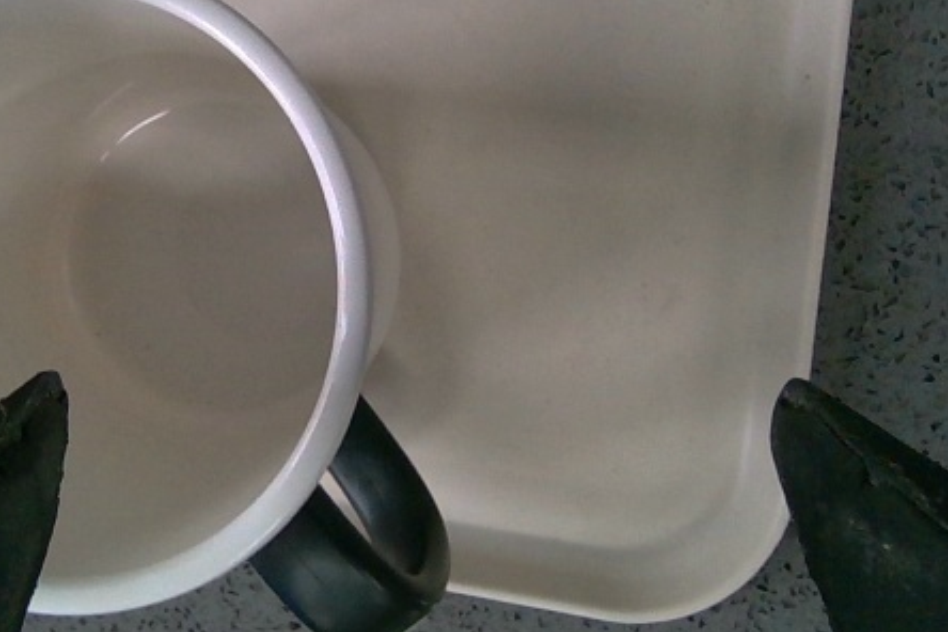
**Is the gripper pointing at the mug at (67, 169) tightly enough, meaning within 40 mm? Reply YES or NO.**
NO

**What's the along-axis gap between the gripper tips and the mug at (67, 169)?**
0.105 m from the fingertips.

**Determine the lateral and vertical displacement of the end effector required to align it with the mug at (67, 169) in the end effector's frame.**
Shift 0.076 m to the left and 0.024 m down.

